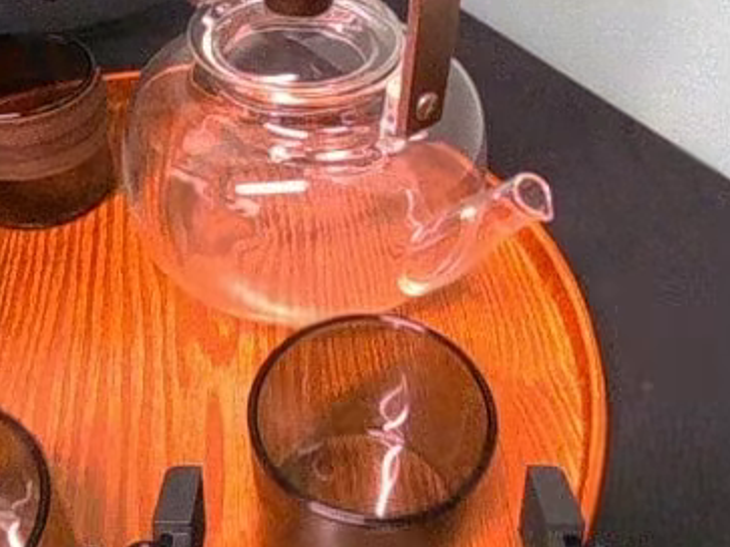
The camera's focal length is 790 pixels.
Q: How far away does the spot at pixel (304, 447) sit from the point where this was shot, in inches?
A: Approximately 10.4 in.
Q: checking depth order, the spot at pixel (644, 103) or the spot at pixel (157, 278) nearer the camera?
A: The nearer one is the spot at pixel (157, 278).
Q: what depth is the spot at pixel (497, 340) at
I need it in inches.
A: About 12.0 in from the camera.
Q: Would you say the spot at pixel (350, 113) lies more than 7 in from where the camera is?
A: Yes.
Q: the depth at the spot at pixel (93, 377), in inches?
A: It's 11.3 in away.
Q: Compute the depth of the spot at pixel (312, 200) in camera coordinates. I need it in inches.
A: I'd say 10.5 in.
